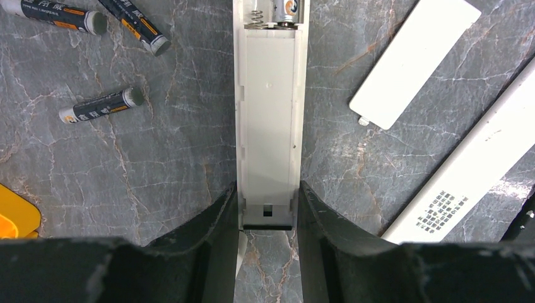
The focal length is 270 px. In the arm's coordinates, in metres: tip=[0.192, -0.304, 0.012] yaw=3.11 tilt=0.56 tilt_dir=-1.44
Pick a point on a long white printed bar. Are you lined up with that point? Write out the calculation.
Long white printed bar: at (441, 18)
Spot straight below the gripper: (268, 186)
Gap right in the picture: about 0.074 m
Gap up in the picture: about 0.081 m
Picture right, in the arm's axes = (cos(yaw), sin(yaw)) = (cos(3.11), sin(3.11)) = (-1.000, 0.032)
Picture up, in the arm's axes = (-sin(yaw), cos(yaw)) = (-0.032, -1.000)
Move = gap right * picture right + gap up * picture up = 0.074 * (-1.000, 0.032) + 0.081 * (-0.032, -1.000) = (-0.077, -0.079) m
Goal = tip + move = (0.192, -0.304) + (-0.077, -0.079) = (0.115, -0.383) m
Distance to move = sqrt((-0.077)^2 + (-0.079)^2) = 0.110 m
Lined up (within 0.02 m)? 0.110 >= 0.02, so no
